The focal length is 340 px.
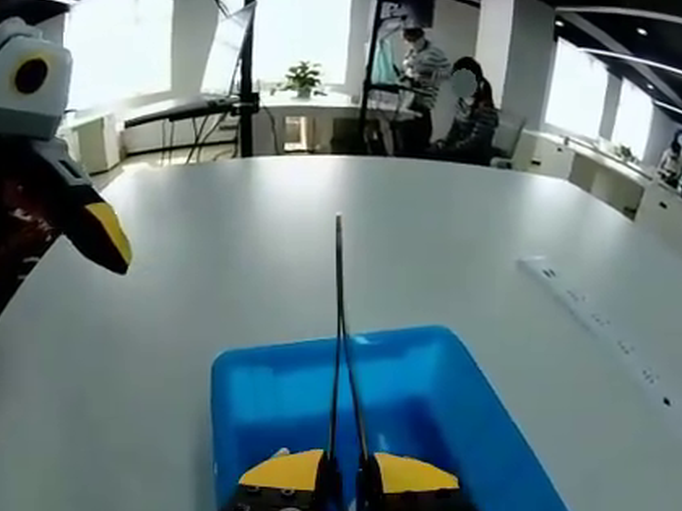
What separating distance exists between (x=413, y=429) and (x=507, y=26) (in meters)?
4.357

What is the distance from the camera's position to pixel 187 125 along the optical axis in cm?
371.7

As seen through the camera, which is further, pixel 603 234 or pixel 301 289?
pixel 603 234

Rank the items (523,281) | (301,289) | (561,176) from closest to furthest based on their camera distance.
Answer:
1. (301,289)
2. (523,281)
3. (561,176)

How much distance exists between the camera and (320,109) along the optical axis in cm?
208.6

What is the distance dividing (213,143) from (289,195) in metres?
3.763

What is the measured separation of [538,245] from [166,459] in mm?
468

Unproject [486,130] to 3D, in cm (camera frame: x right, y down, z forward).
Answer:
(89.6, -81.1, 192.6)

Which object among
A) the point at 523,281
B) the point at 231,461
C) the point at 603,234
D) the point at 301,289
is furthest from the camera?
the point at 603,234

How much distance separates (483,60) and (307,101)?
2616 millimetres

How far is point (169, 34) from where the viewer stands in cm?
313.0

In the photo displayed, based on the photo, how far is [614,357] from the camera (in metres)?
0.224

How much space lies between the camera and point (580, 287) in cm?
32.3

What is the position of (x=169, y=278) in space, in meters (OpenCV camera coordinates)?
(-0.156, 0.017, 0.285)

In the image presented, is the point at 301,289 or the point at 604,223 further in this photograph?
the point at 604,223

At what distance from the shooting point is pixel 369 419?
0.173 metres

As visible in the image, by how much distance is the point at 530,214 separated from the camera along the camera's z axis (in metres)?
0.521

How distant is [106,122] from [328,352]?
14.088ft

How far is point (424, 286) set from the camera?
0.301 meters

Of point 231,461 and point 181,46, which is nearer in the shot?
point 231,461

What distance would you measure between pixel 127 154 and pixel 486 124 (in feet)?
13.515

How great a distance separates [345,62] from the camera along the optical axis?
364.1 centimetres

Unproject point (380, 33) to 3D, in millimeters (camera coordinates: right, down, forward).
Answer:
(205, -1243, 1603)
